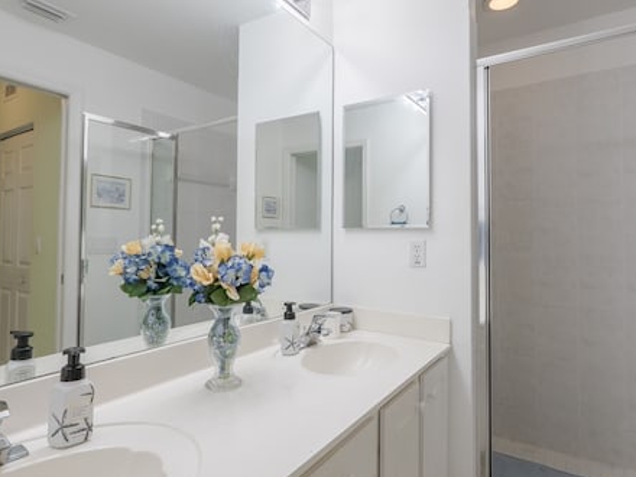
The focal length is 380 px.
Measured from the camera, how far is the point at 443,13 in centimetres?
143

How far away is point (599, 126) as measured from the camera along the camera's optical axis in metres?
1.84

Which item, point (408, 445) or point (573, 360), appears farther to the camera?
point (573, 360)

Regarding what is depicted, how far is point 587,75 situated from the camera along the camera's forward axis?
1.88 meters

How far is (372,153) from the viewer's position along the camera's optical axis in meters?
1.62

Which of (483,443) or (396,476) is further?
(483,443)

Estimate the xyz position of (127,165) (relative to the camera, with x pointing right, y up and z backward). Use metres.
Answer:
(-0.50, 0.19, -1.03)

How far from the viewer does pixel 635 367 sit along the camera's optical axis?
175 centimetres

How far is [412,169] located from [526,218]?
3.16ft

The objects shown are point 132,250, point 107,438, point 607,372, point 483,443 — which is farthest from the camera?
point 607,372

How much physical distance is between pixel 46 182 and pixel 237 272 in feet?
1.53

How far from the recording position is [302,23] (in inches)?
61.8

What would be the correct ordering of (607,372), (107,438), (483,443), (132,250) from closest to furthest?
(107,438)
(132,250)
(483,443)
(607,372)

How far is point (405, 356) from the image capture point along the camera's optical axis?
1.27 meters

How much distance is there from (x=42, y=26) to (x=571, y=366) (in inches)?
97.5

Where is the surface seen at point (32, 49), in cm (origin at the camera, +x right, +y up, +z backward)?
(-61, 40, -83)

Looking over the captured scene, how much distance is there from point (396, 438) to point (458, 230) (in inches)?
29.8

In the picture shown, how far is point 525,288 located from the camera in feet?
6.70

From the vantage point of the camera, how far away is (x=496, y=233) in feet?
7.02

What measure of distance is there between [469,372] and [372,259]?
0.57m

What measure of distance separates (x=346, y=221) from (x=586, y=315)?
53.3 inches

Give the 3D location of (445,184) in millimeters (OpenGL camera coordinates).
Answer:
(495, 209, -1426)

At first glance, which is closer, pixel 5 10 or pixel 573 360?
pixel 5 10
